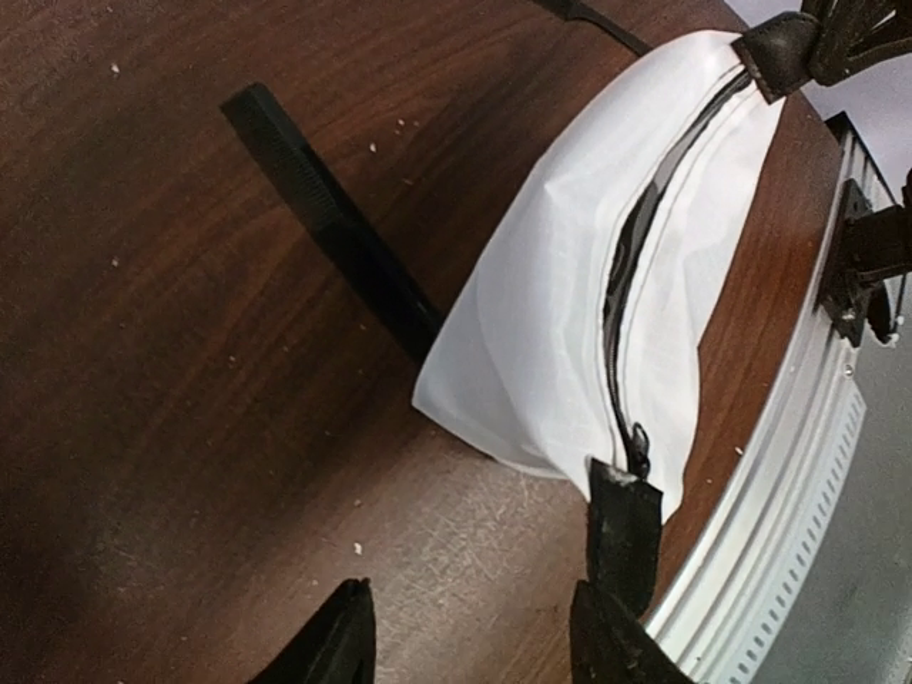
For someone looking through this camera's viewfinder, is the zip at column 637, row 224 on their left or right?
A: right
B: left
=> A
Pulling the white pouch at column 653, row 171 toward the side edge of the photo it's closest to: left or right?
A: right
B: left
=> A
